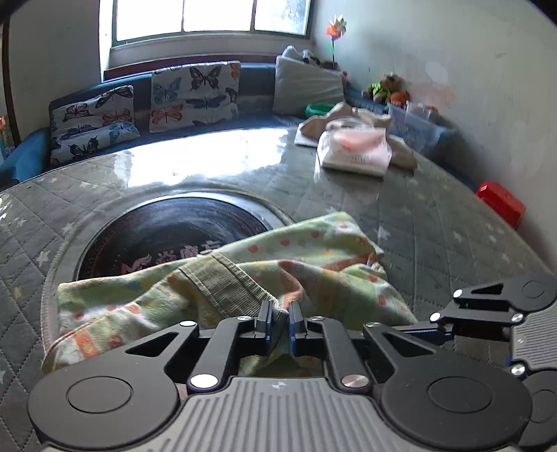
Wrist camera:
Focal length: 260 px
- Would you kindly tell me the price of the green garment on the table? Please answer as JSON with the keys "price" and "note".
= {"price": null, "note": "The price can't be told from the photo."}
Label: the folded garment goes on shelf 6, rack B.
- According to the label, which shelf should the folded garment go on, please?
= Shelf 6
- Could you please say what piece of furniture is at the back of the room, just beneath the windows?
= A sofa
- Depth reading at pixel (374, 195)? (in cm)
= 39.1
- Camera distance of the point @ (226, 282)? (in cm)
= 18.1
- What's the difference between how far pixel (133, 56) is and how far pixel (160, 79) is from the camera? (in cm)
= 25.0
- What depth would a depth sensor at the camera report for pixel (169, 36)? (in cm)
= 162.5
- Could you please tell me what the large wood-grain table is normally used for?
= Placing things on
